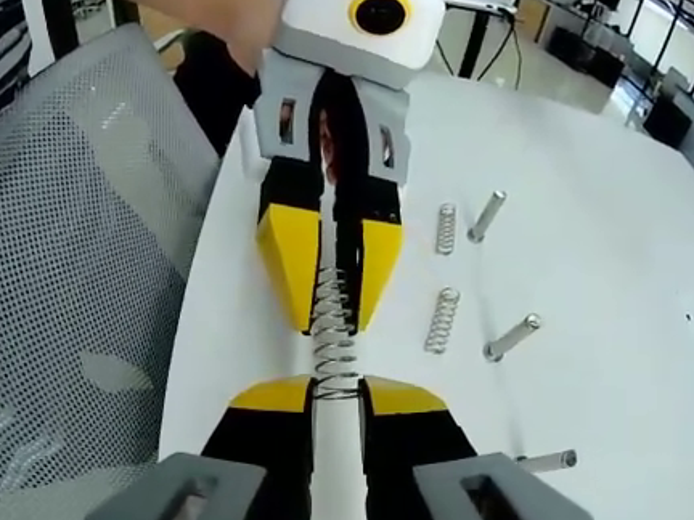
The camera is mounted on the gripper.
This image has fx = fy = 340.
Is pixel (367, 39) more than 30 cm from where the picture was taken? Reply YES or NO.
NO.
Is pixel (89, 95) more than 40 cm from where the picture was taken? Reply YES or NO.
NO.
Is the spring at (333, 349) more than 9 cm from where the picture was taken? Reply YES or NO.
YES.
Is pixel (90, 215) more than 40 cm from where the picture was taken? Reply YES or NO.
NO.
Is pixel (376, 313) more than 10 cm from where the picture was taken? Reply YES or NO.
YES.
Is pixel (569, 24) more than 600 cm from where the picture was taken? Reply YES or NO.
NO.
